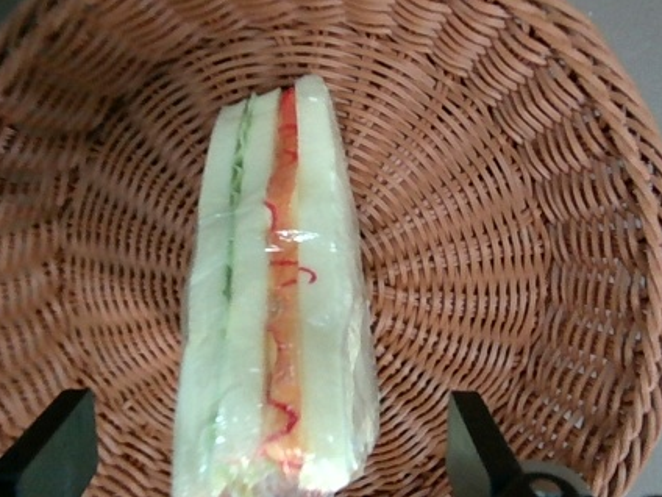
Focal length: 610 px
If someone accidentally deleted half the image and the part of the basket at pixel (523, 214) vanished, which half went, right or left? right
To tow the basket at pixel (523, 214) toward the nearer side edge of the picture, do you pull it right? yes
